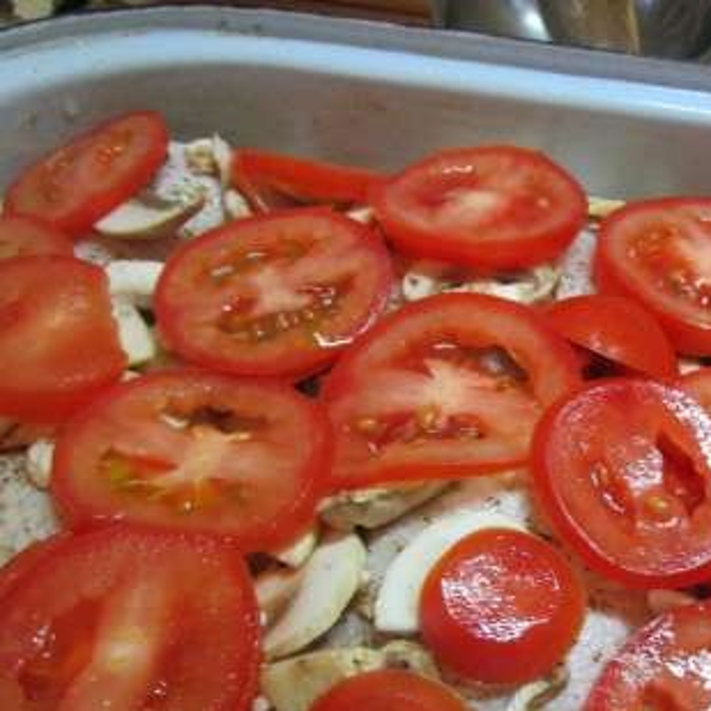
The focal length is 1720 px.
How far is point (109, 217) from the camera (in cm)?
45.0
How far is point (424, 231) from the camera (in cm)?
43.9
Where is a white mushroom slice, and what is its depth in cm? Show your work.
Pixel: (419, 567)
Edge pixels: (373, 622), (479, 511)
Span in the image = √((479 − 373)² + (622 − 511)²) = 153 px
Actual span ≈ 3.4 cm
Depth = focal length × actual span / span in the image = 1720 × 3.4 / 153 = 38.2 cm
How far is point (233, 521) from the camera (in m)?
0.37
